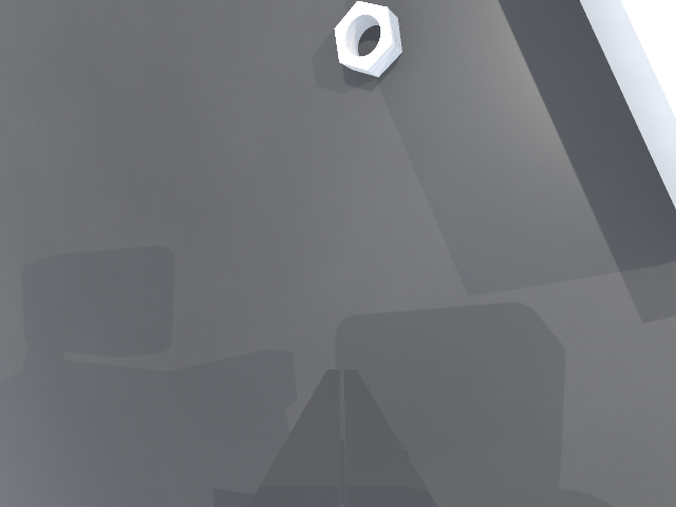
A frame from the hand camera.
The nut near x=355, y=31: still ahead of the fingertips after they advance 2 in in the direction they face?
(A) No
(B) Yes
(A)
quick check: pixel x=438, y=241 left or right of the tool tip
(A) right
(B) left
(A)
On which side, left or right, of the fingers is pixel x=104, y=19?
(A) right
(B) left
(B)
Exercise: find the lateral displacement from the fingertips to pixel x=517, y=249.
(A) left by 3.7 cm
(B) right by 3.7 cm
(B)
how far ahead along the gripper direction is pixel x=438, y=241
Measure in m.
0.014 m
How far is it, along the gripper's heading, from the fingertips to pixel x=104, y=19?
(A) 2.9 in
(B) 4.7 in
(A)
